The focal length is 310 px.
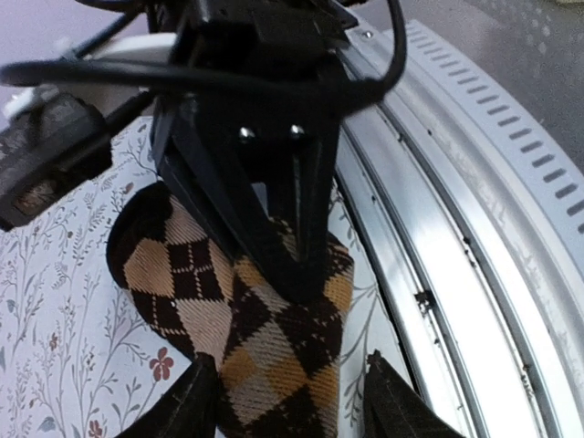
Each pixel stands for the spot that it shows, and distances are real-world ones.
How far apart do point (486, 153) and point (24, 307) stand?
393mm

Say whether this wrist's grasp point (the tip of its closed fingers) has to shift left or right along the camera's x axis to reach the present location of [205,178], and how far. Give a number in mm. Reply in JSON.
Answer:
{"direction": "left", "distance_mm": 29}

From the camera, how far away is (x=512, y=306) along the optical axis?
104 mm

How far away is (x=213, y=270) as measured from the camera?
0.150 meters

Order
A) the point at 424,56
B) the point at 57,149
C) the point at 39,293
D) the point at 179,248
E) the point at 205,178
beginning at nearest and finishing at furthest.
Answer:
1. the point at 57,149
2. the point at 205,178
3. the point at 179,248
4. the point at 424,56
5. the point at 39,293

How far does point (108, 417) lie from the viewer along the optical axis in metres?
0.137

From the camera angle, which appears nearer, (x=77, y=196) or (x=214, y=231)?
(x=214, y=231)

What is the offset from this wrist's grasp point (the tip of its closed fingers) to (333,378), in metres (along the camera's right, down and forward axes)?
(0.015, 0.005, 0.003)

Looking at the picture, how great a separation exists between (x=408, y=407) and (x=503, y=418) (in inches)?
2.69

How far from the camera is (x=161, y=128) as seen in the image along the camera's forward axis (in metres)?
0.120

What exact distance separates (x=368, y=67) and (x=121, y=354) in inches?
10.11

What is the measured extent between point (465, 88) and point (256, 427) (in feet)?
0.696

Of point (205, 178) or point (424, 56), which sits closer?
point (205, 178)

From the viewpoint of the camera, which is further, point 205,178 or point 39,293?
point 39,293

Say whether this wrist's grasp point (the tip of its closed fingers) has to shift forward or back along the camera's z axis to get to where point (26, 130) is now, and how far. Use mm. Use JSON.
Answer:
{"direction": "back", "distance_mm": 23}

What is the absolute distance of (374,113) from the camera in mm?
185

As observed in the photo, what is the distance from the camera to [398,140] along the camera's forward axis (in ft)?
0.555

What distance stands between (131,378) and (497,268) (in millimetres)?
198

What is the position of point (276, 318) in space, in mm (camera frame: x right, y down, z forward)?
(-4, 34, 99)

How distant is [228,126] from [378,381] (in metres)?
0.091

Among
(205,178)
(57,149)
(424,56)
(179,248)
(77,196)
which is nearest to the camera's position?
(57,149)

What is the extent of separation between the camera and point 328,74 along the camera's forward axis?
10.8 centimetres

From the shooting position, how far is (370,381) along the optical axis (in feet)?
0.280

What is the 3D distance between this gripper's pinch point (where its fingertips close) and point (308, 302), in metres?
0.026

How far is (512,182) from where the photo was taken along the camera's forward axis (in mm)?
129

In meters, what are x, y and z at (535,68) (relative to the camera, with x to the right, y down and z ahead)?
(0.176, -0.104, 0.157)

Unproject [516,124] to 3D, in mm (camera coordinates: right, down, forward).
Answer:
(133, -53, 143)
